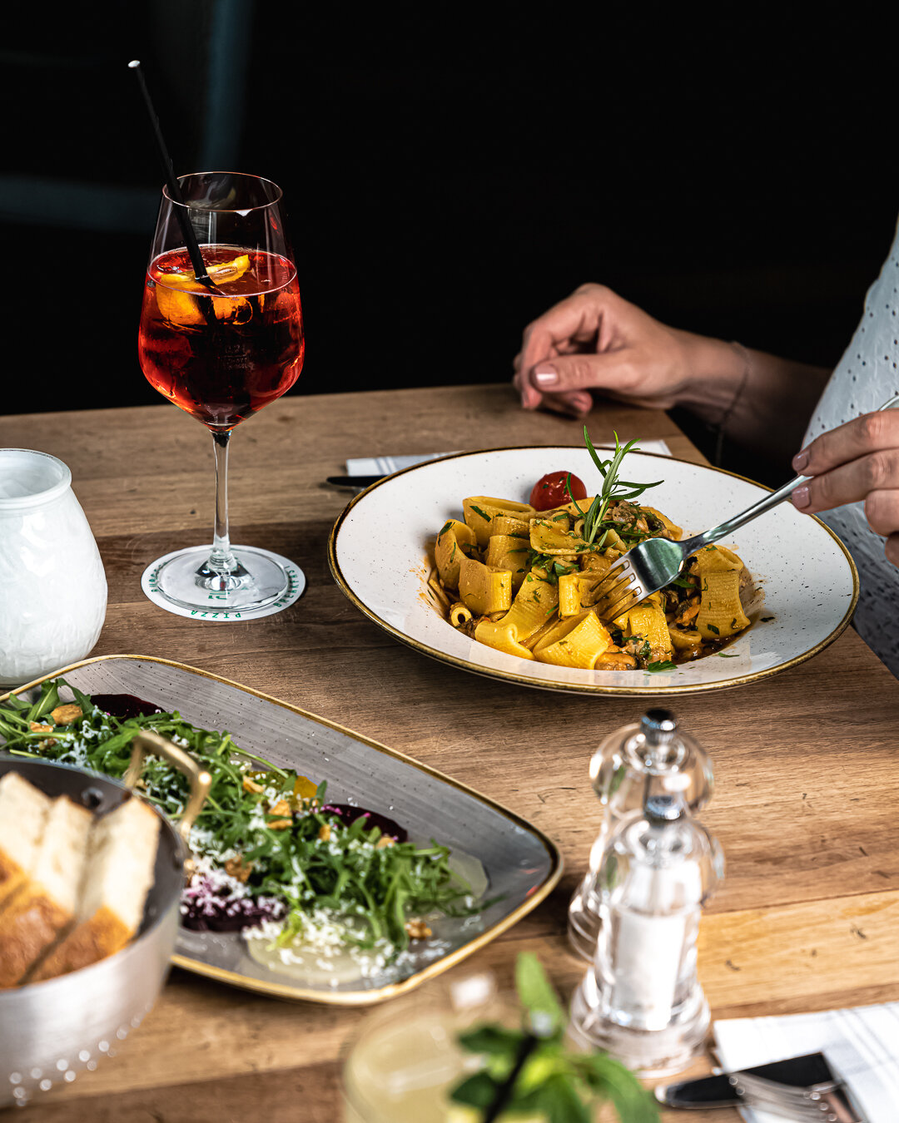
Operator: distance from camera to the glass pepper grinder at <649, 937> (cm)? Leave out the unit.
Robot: 68.8
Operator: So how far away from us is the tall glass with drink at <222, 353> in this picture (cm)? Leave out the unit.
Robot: 90.4
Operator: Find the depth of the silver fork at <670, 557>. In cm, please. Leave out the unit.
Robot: 93.2
